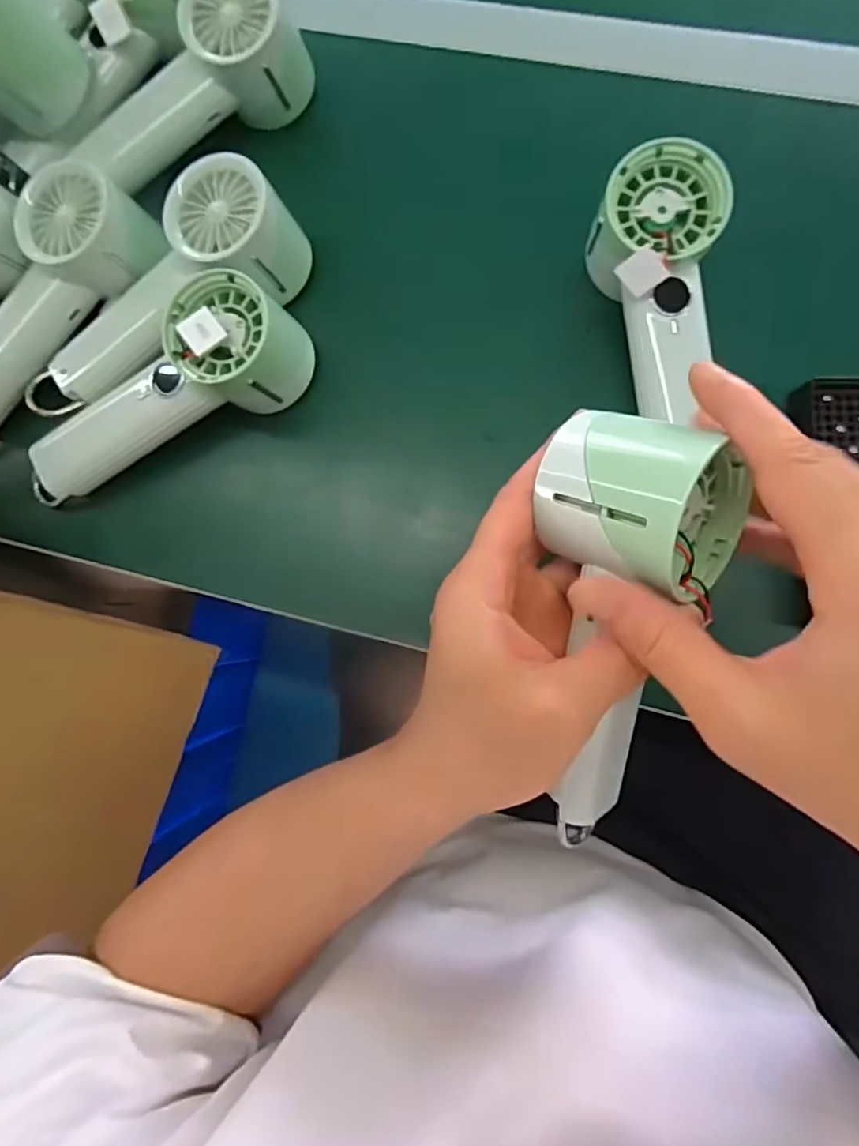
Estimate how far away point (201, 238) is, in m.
0.313
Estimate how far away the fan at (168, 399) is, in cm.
33.3
